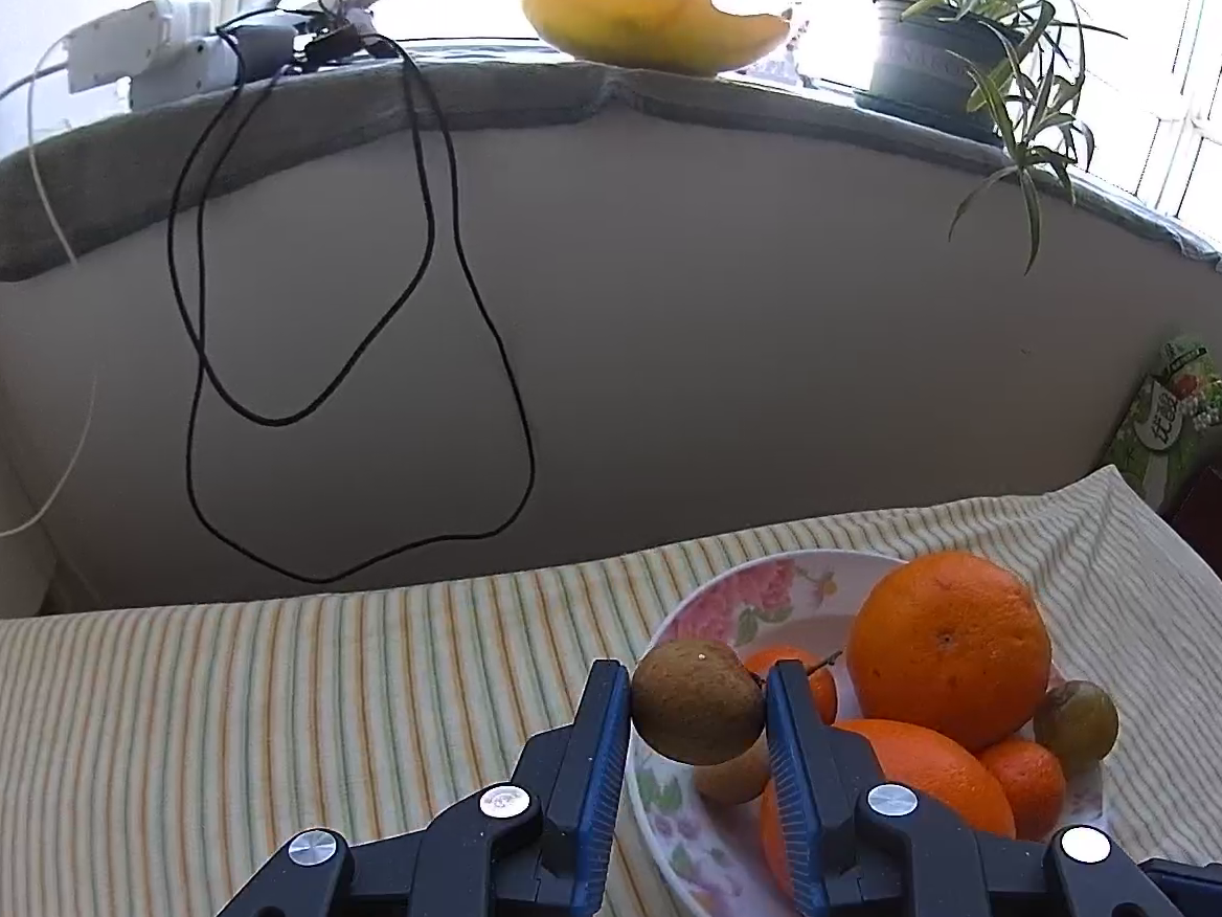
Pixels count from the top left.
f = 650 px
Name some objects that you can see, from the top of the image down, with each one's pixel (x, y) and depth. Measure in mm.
- orange fruit: [953, 644], 194 mm
- green round fruit: [1078, 720], 184 mm
- orange fruit: [928, 762], 151 mm
- orange fruit: [1032, 778], 171 mm
- orange fruit: [772, 845], 159 mm

